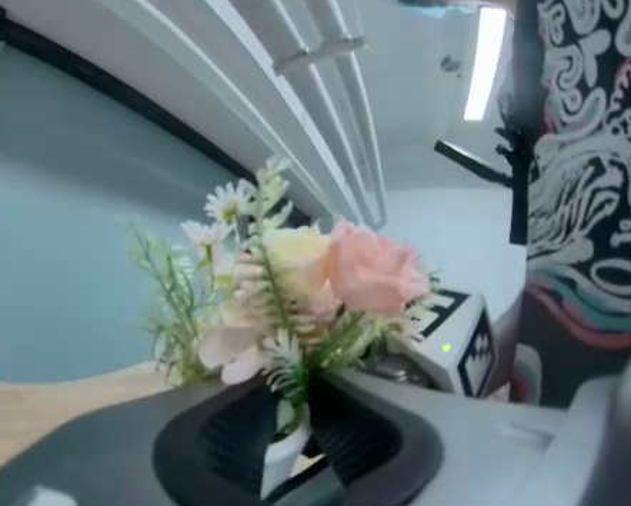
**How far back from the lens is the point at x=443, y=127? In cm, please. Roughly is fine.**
215cm

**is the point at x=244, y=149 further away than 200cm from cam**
nope

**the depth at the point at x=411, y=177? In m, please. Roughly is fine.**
2.85m

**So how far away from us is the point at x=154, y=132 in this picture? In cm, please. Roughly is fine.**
77cm

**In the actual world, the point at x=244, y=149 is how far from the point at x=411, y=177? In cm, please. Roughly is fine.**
247cm

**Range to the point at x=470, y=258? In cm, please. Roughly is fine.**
226cm

